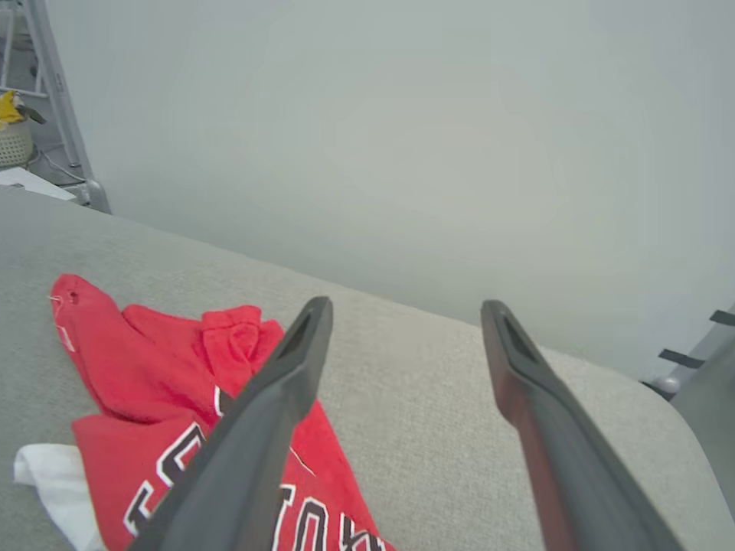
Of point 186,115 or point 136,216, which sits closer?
point 186,115

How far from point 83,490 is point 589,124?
582 mm

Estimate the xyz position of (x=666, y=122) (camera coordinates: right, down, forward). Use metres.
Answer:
(0.343, -0.176, 0.404)

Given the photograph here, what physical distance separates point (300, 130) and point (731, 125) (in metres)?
0.549

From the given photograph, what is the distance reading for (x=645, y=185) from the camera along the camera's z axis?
44.6cm

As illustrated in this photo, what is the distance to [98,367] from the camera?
0.283 m

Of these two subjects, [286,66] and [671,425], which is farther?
[286,66]

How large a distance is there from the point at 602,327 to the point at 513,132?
1.113 feet

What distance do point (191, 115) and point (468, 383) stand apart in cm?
61.1

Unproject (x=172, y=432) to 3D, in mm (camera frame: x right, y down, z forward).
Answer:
(-112, 91, 223)

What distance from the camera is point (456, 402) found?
1.124 feet

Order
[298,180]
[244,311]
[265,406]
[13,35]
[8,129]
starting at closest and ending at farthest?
1. [265,406]
2. [244,311]
3. [298,180]
4. [8,129]
5. [13,35]

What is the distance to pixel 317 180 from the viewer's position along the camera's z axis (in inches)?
24.42

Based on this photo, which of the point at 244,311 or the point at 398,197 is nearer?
the point at 244,311

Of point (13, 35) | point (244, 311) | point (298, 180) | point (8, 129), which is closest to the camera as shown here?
point (244, 311)

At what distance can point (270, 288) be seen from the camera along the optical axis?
446 millimetres

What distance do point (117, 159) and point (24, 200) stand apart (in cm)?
28.1

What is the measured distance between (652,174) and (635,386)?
0.843ft

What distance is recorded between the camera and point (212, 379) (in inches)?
11.45

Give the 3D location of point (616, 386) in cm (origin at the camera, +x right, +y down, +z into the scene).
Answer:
(27.7, 12.4, 40.0)

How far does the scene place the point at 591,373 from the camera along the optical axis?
0.411 metres

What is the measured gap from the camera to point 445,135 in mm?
506

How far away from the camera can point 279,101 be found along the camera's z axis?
57.0 centimetres
